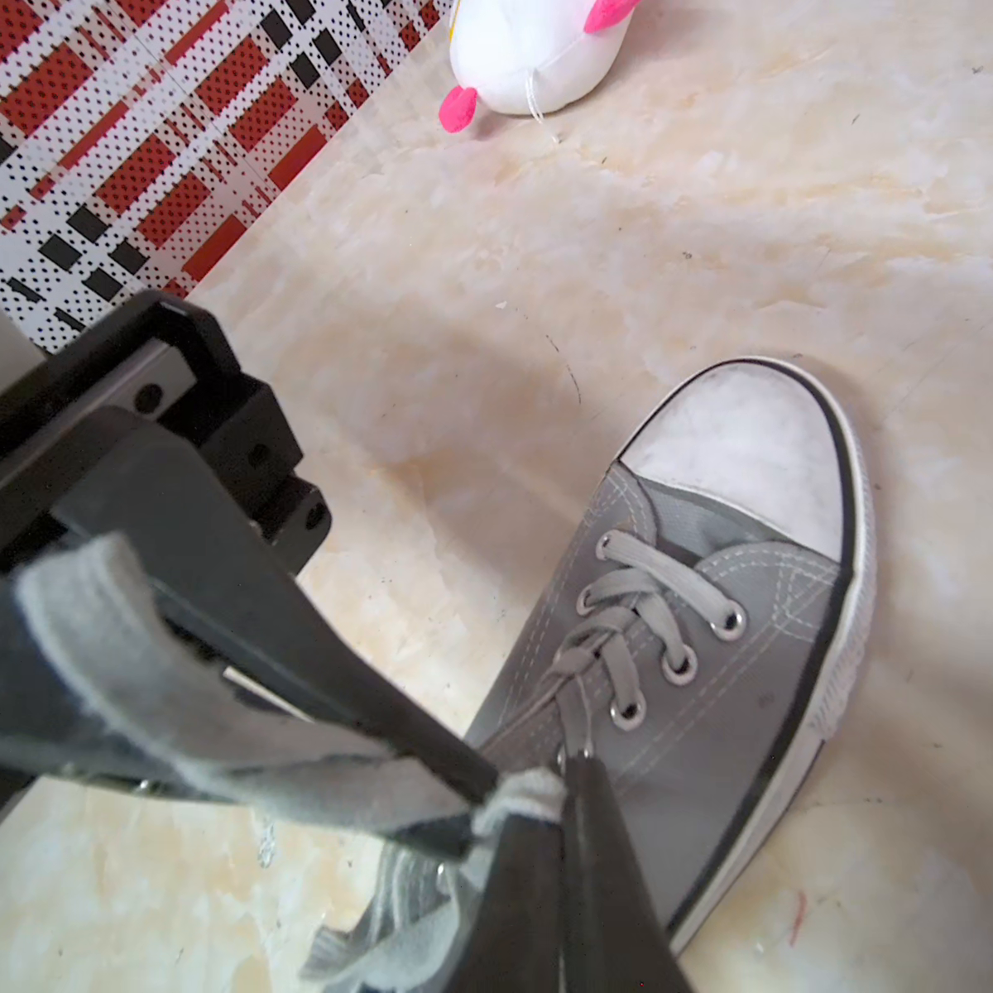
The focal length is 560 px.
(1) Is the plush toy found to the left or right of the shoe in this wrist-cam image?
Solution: left
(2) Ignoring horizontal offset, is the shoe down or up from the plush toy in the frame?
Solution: down
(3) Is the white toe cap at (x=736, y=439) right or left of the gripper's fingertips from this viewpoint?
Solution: right
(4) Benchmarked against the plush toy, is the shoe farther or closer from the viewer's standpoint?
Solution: closer
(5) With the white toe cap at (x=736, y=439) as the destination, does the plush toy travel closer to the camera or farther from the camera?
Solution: closer
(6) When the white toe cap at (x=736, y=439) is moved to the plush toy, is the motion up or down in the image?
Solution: up
